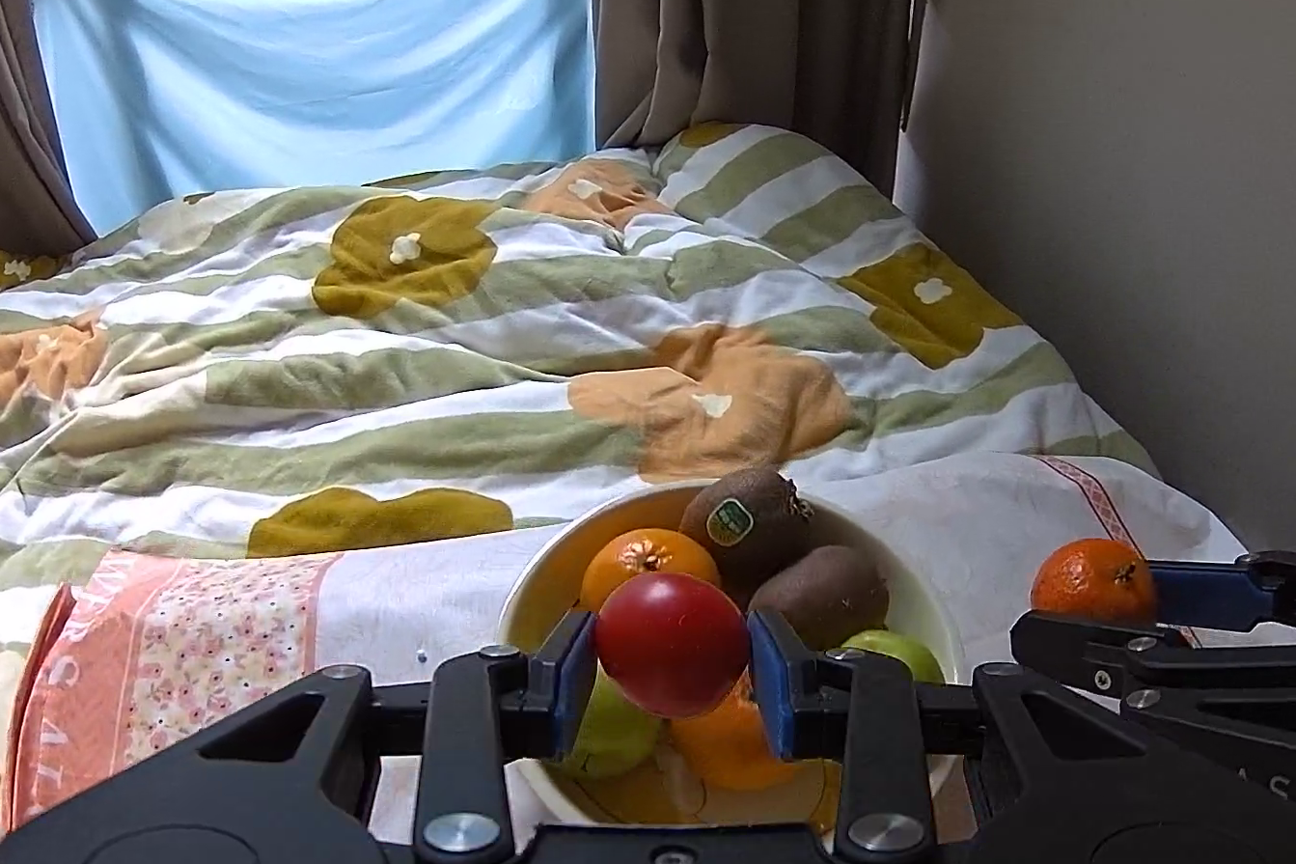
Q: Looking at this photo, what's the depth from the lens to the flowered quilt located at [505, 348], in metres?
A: About 0.776 m.
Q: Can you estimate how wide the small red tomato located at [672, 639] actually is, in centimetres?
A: About 3.1 cm.
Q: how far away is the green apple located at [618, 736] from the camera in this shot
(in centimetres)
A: About 24.7 cm.
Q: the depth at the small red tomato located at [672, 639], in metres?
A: About 0.137 m.
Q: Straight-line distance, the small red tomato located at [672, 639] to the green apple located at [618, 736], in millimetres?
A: About 129 mm.
